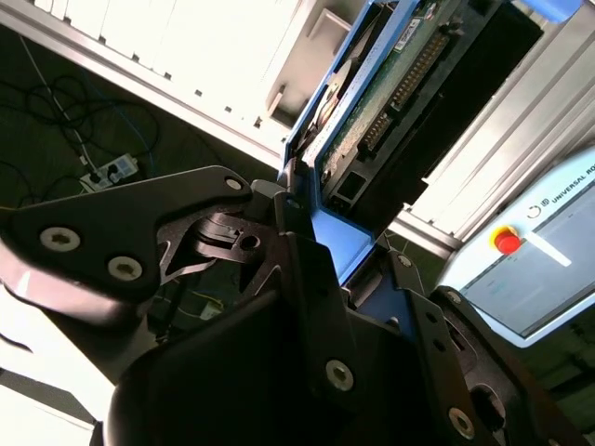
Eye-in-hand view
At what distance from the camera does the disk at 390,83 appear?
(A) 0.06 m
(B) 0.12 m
B
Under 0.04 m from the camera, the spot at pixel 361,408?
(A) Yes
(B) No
B
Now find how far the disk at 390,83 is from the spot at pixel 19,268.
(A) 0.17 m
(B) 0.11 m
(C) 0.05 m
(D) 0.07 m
B
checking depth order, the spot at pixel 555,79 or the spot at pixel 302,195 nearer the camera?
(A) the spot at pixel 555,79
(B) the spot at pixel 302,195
B
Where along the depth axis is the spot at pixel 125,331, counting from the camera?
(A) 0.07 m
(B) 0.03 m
A
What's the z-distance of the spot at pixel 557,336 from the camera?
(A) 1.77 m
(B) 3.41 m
A
